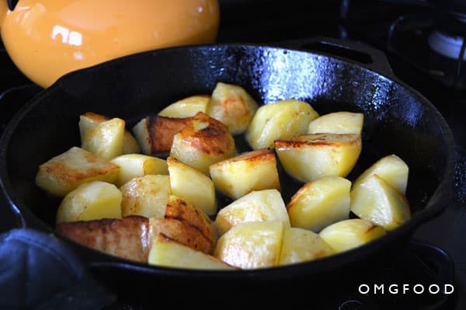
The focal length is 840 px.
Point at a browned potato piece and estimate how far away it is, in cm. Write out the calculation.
Location: (112, 236)
Edge pixels: (56, 228), (151, 242)
Apparent size = √((151 − 56)² + (242 − 228)²) = 96 px
Actual size ≈ 5.4 cm
Distance = focal length × actual size ÷ apparent size = 840 × 5.4 ÷ 96 = 47.2 cm
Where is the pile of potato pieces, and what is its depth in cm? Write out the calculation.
Location: (234, 179)
Edge pixels: (39, 169), (405, 188)
Apparent size = √((405 − 39)² + (188 − 169)²) = 366 px
Actual size ≈ 24.0 cm
Distance = focal length × actual size ÷ apparent size = 840 × 24.0 ÷ 366 = 55.1 cm
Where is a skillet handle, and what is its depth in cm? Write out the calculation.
Location: (346, 51)
Edge pixels: (279, 42), (389, 64)
Apparent size = √((389 − 279)² + (64 − 42)²) = 112 px
Actual size ≈ 8.7 cm
Distance = focal length × actual size ÷ apparent size = 840 × 8.7 ÷ 112 = 65.2 cm
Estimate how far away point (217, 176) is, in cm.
55.8
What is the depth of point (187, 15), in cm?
63.8
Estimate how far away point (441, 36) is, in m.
0.780
